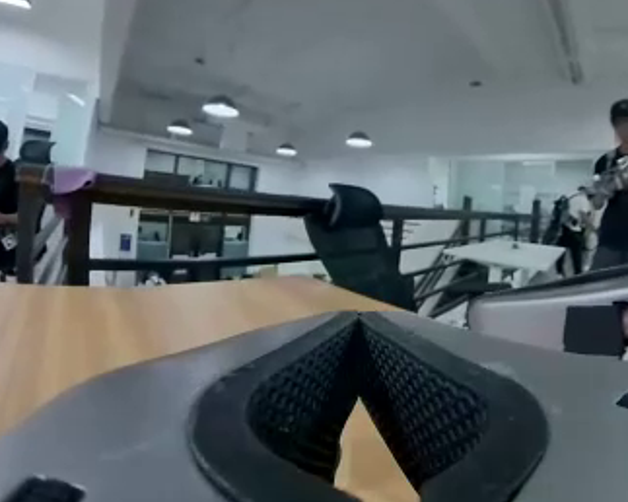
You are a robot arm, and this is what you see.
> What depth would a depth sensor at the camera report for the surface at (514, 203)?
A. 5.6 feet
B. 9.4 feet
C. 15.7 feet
C.
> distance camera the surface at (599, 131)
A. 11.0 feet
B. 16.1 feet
A.
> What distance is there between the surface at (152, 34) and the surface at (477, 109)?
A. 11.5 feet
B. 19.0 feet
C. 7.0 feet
B.
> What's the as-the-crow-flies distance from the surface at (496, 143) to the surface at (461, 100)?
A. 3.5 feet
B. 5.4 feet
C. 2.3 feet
A.
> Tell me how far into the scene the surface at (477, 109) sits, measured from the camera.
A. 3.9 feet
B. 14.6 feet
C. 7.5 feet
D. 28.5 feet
B.
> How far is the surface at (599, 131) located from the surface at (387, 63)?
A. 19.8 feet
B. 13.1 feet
B.
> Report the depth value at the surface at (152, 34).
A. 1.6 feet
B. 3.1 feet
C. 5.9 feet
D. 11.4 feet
D.
